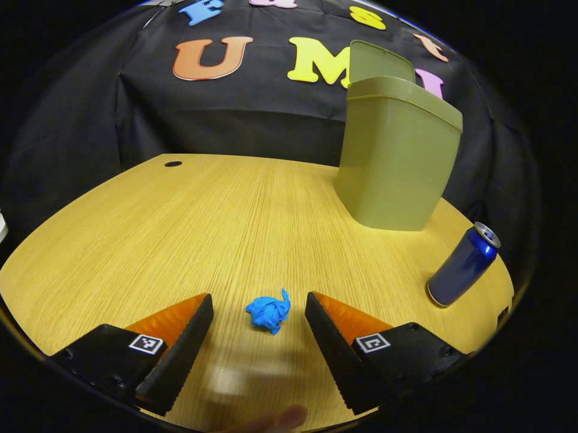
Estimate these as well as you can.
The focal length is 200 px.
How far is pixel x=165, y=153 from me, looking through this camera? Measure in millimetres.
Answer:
563
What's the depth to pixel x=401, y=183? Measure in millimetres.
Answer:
258
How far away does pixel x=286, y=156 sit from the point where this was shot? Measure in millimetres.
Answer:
631
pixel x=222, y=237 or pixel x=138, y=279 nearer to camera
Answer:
pixel x=138, y=279
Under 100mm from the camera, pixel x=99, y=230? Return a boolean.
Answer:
False
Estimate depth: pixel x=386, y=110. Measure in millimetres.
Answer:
200
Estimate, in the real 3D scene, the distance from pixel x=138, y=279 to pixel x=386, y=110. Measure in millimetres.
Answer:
380
